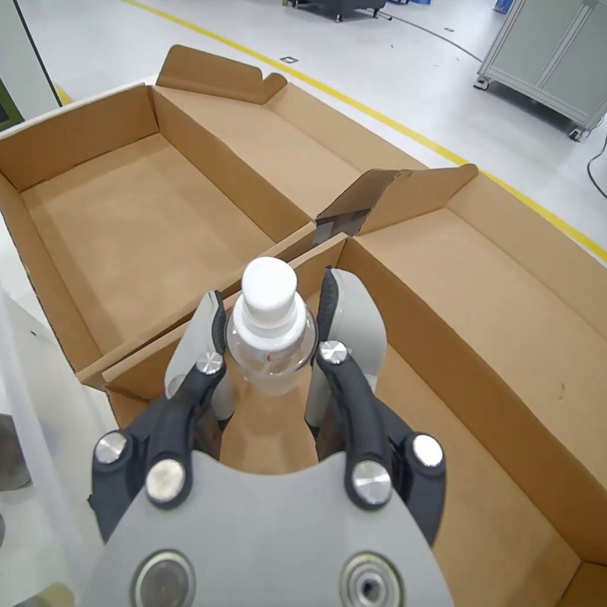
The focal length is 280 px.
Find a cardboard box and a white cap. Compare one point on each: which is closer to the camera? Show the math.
Cardboard box: pixel (521, 353), depth: about 20.1 cm
White cap: pixel (263, 308), depth: about 8.4 cm
Comparison: 8.4 < 20.1
Closer: white cap
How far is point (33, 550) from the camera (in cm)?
17.2
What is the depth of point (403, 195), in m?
0.237
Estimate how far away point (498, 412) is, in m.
0.192
